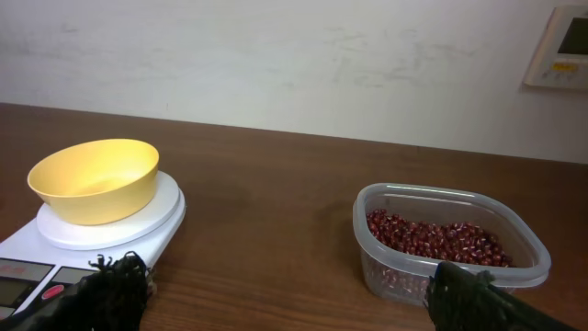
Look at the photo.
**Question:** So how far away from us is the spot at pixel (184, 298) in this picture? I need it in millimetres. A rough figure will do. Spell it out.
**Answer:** Two hundred seventy-eight millimetres

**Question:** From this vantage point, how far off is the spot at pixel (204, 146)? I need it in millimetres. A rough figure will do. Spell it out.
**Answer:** Five hundred fifty-six millimetres

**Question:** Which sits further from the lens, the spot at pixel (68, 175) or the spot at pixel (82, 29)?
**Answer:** The spot at pixel (82, 29)

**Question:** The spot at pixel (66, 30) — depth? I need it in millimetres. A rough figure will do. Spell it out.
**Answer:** Five hundred ninety-five millimetres

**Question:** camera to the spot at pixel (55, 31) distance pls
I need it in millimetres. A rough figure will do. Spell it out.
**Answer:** Five hundred ninety-nine millimetres

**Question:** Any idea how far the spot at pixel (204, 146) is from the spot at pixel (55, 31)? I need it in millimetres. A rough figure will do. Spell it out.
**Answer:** Three hundred ninety-eight millimetres

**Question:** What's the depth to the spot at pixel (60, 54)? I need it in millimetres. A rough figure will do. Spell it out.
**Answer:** Six hundred twenty-two millimetres

